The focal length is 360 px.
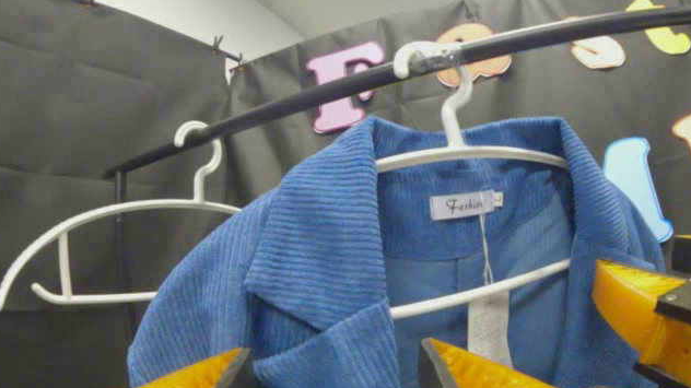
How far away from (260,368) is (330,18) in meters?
3.018

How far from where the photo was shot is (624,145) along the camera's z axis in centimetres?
65.6

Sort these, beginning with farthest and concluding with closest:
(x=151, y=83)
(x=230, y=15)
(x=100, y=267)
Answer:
(x=230, y=15) → (x=151, y=83) → (x=100, y=267)

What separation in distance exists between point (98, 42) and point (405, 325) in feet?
3.964

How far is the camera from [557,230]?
0.225 meters

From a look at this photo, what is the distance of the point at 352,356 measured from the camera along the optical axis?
0.456 ft

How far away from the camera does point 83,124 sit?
754mm

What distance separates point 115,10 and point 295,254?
4.292 ft

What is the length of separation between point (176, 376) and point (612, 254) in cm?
26.5

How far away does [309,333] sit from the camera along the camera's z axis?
0.152m

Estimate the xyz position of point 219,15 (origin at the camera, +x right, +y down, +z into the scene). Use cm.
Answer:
(-77.5, -123.3, 179.0)

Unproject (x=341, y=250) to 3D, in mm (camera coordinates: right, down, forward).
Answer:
(-2, 29, 156)

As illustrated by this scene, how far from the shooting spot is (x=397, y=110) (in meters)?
0.979

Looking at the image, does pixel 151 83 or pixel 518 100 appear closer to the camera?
pixel 518 100

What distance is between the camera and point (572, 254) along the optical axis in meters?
0.211

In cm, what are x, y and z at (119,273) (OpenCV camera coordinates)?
(-31.6, 13.6, 41.0)

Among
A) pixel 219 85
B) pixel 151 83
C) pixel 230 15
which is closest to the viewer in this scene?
pixel 151 83

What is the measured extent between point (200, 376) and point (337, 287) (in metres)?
0.075

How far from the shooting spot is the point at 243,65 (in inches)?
50.89

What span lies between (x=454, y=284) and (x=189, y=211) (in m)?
0.961

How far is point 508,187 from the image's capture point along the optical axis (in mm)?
229

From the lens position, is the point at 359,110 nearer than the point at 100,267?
No

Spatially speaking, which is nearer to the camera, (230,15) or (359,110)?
(359,110)
